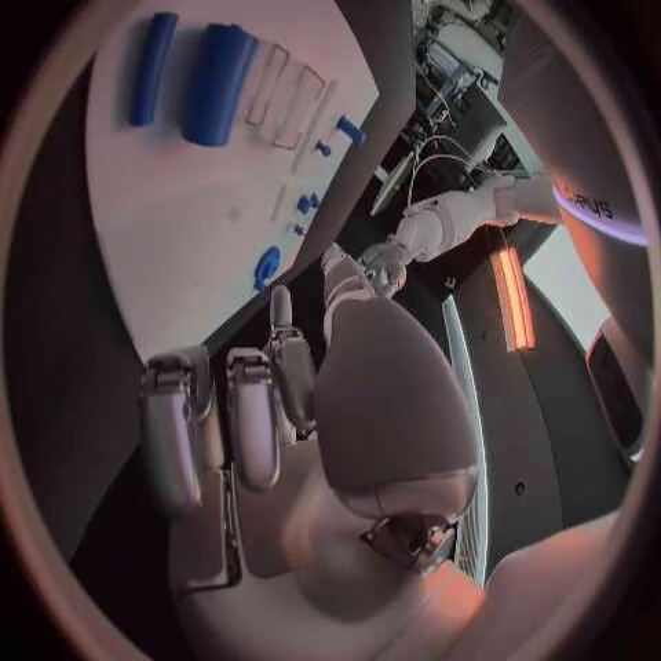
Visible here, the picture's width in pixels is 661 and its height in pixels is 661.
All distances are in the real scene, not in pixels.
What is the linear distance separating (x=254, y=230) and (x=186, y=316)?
0.13 meters

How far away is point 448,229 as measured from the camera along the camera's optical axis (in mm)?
331

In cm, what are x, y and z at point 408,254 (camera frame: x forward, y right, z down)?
(34.2, 16.9, -12.4)

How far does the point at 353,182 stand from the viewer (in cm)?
48.6

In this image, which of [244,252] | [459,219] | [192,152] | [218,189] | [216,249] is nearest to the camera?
[192,152]

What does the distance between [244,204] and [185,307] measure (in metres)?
0.12

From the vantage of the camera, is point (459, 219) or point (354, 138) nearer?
point (354, 138)

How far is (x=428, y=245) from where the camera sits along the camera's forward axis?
334mm

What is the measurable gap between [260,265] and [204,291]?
116 mm

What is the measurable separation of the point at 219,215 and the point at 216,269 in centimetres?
6.6

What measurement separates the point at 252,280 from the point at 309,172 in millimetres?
181

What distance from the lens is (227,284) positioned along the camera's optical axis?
252 millimetres

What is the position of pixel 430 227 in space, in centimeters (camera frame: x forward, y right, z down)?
(32.5, 21.8, -17.0)

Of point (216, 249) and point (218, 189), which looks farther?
point (216, 249)

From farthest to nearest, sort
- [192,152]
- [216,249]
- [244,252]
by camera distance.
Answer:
[244,252] > [216,249] > [192,152]

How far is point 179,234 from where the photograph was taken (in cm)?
12.3

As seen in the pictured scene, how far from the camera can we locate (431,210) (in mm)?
336

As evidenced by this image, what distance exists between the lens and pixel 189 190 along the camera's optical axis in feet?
0.35

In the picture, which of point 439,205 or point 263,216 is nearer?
point 263,216

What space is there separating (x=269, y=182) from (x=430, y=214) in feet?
1.07

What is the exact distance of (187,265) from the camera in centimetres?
15.3

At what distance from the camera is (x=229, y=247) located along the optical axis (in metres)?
0.20

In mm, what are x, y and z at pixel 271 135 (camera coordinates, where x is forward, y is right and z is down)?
(128, -49, -141)
